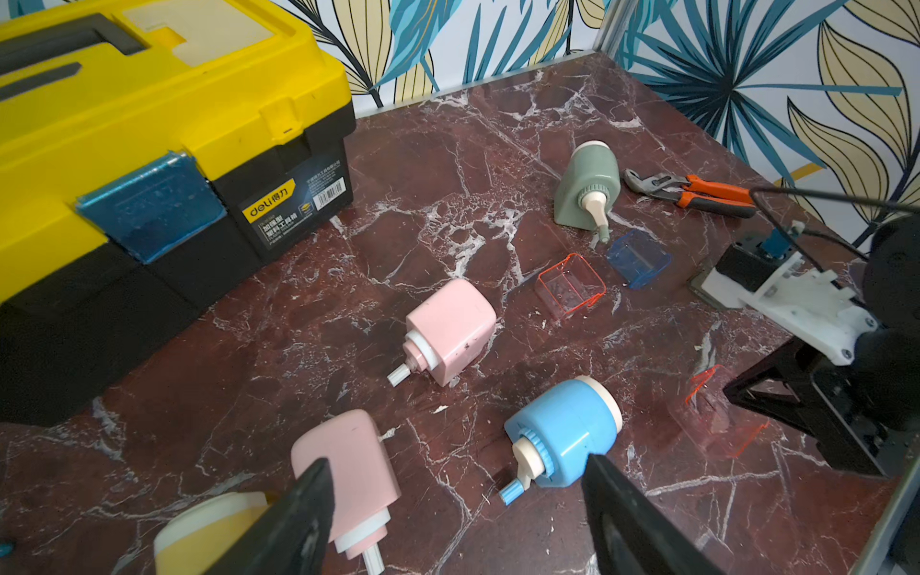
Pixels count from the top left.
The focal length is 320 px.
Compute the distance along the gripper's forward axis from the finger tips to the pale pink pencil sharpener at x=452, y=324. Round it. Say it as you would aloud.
six inches
